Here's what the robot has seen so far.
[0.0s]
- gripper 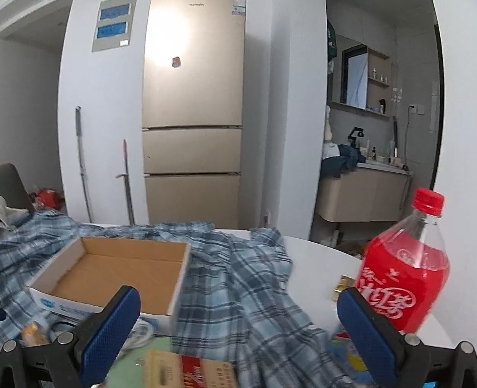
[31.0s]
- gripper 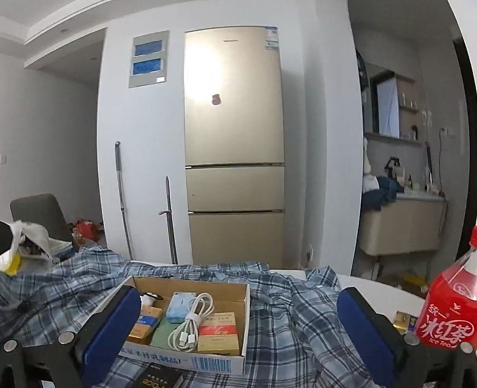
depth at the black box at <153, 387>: 18.5 centimeters
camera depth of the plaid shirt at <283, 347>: 28.5 centimeters
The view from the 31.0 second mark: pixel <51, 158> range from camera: 238.8 centimeters
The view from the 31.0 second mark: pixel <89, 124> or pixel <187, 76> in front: Pixel <187, 76>
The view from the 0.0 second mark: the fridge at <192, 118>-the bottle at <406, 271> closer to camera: The bottle
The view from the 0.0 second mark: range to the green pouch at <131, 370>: 16.8 centimeters
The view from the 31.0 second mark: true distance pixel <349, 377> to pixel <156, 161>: 179.6 centimeters
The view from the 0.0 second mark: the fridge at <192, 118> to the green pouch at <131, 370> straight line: 114.2 centimeters
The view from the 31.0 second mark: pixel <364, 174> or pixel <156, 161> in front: Pixel <364, 174>
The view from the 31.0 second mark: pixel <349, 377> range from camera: 17.8 centimeters
